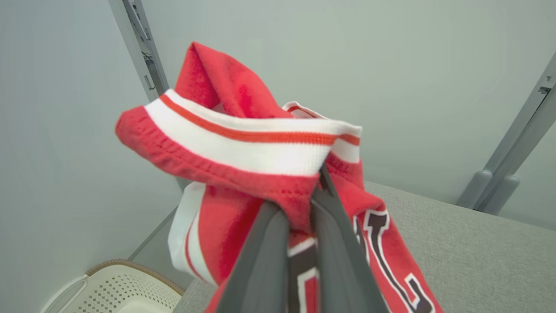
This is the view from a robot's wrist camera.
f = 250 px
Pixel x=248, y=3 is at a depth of 57.1 cm.
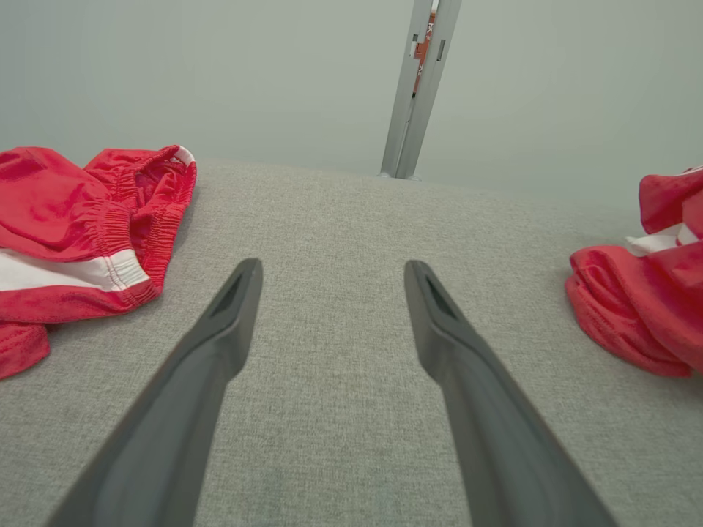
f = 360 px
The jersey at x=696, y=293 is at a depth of 20.7 cm.
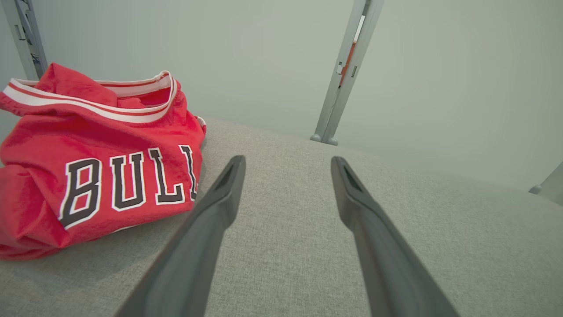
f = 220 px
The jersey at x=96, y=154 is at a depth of 18.9 cm.
